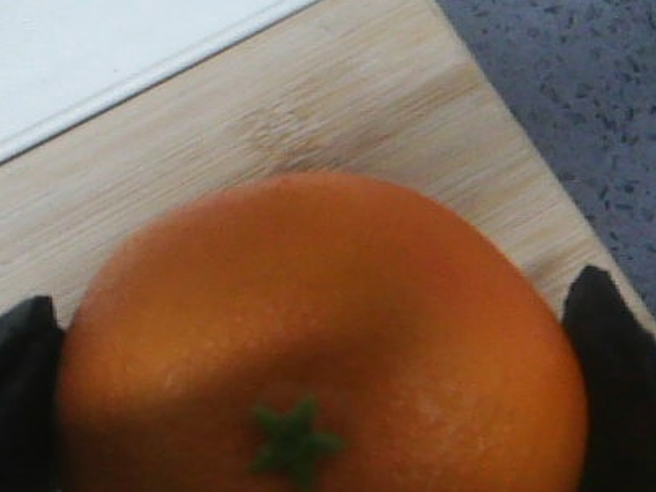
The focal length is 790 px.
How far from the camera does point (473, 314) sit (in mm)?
92

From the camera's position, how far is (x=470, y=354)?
90 mm

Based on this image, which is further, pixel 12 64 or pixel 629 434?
pixel 12 64

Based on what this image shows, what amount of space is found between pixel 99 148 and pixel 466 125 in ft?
0.248

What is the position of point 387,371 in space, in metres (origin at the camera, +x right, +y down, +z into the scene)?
(0.006, 0.013, 0.087)

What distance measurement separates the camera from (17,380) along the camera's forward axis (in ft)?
0.301

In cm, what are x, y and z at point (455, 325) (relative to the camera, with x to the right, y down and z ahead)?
(1.4, 0.9, 9.1)

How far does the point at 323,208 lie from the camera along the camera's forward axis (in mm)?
98

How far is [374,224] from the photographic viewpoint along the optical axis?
97 mm

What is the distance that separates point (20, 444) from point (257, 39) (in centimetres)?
10.2

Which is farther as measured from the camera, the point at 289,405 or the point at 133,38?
the point at 133,38

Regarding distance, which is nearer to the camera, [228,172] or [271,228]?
[271,228]

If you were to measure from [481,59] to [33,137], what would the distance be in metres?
0.098

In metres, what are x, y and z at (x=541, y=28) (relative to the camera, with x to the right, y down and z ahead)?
(0.048, -0.049, 0.177)

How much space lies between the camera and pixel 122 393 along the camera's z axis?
3.59 inches

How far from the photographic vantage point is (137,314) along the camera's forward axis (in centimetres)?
9.4

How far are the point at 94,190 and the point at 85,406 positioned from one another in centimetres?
7.5

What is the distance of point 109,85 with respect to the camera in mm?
170

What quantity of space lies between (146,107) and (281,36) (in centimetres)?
3.2

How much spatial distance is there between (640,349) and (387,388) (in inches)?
1.18

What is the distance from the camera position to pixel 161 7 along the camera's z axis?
0.591 ft
